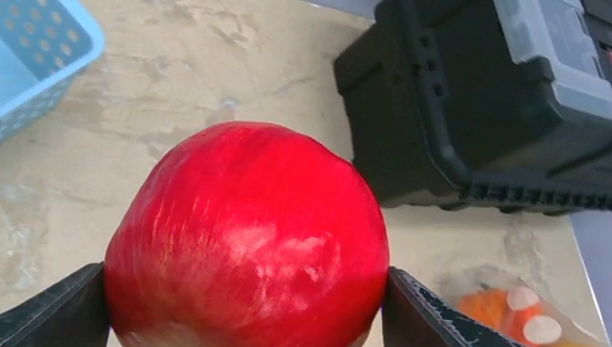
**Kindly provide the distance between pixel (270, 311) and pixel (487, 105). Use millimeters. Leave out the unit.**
358

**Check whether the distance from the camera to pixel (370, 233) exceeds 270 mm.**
No.

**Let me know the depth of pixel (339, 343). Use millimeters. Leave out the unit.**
123

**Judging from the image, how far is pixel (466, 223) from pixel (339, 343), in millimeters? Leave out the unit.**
544

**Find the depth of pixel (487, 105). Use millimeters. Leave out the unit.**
428

